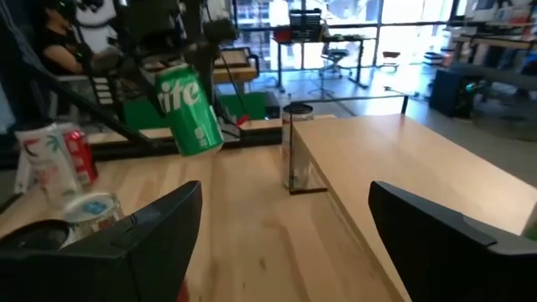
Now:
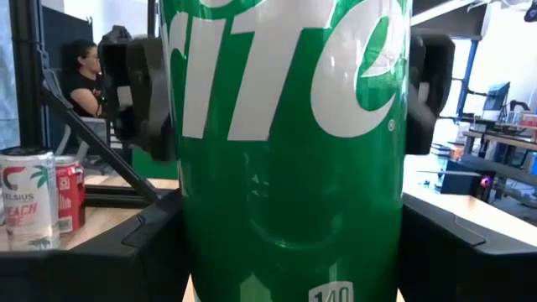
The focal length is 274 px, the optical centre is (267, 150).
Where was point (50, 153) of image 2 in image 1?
[54, 123]
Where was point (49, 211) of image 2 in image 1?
[69, 169]
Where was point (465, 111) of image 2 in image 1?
[458, 13]
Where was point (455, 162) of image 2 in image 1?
[443, 70]
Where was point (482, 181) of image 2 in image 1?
[468, 87]
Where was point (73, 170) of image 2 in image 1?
[77, 134]
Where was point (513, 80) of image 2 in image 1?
out of view
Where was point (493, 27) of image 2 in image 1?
out of view
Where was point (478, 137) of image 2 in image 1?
[467, 41]
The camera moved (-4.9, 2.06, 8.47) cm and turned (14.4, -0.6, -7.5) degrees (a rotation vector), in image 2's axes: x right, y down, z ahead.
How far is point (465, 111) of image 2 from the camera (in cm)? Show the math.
Same point in image 1: (458, 13)
Lens distortion: small
Corrected for the turn = (458, 13) rotated by (-14.4, 0.6, 7.5) degrees = (458, 114)
Parallax in x = 458 - 465 = -7 px, too small to triangulate
Estimated depth: about 365.4 cm
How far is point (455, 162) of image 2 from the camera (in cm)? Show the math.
Same point in image 1: (443, 70)
Lens distortion: small
Corrected for the turn = (443, 70) rotated by (-14.4, 0.6, 7.5) degrees = (446, 164)
Parallax in x = 446 - 455 = -9 px, too small to triangulate
Estimated depth: about 322.7 cm
